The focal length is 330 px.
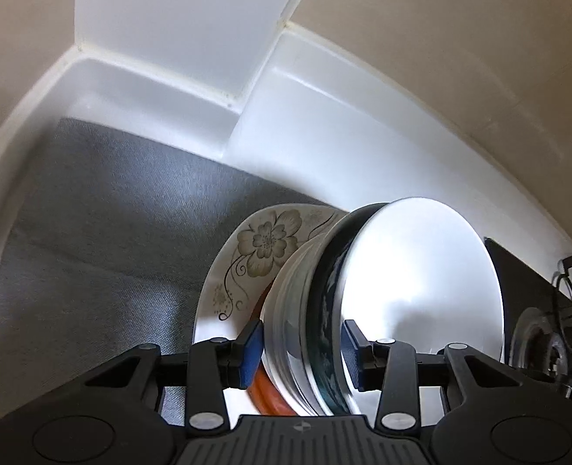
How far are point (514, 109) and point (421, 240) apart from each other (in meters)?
0.295

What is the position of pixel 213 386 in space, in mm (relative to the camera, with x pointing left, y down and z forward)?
(19, 38, 74)

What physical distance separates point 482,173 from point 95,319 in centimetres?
47.3

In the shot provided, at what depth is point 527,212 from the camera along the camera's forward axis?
0.428 metres

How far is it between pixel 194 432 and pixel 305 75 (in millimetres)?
358

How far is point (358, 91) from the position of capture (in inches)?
13.54

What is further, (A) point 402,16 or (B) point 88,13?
(A) point 402,16

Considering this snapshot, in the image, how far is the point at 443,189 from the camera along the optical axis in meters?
0.385

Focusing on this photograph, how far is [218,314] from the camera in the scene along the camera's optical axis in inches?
7.49

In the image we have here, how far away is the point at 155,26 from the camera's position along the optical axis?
0.583ft

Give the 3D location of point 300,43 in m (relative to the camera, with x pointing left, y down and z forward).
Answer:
(-0.013, -0.200, 0.304)

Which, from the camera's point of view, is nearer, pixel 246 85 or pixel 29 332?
pixel 29 332

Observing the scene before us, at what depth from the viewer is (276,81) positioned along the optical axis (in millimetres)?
327

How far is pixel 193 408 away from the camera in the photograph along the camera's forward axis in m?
0.063

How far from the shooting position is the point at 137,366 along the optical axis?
80mm

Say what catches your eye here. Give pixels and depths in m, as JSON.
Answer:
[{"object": "flowered plate", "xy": [258, 263], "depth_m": 0.217}, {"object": "white desk", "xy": [329, 132], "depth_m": 0.332}, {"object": "grey mat", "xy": [101, 236], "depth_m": 0.199}]

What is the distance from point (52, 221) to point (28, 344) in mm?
85

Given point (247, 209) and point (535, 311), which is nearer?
point (247, 209)
